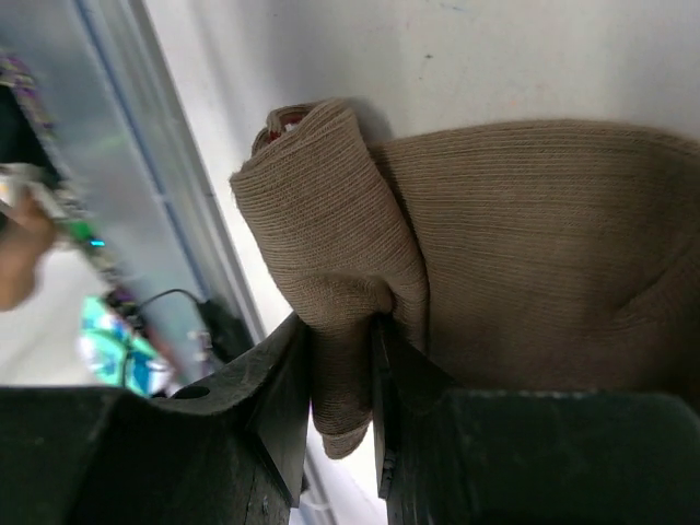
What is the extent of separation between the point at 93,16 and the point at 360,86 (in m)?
0.206

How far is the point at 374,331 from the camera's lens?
11.8 centimetres

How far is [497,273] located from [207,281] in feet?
0.828

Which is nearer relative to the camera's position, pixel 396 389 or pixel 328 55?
pixel 396 389

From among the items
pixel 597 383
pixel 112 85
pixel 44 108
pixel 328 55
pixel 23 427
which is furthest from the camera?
pixel 44 108

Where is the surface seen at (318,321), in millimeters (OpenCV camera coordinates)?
(-11, 17, 120)

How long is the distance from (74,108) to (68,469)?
0.439m

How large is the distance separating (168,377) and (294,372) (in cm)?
63.6

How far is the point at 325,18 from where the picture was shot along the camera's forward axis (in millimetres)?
113

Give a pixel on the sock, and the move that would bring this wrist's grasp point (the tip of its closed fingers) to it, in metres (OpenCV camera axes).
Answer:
[328, 219], offset (-0.002, -0.029, -0.042)

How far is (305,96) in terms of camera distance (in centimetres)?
13.5

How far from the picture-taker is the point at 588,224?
0.086 m

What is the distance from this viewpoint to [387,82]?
10.8 centimetres

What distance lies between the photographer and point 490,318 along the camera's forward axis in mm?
112

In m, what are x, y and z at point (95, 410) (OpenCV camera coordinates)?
(-0.021, 0.012, 0.033)

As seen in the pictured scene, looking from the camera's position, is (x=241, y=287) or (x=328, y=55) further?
(x=241, y=287)

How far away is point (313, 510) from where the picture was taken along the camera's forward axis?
43.1cm

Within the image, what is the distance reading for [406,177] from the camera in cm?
11.1
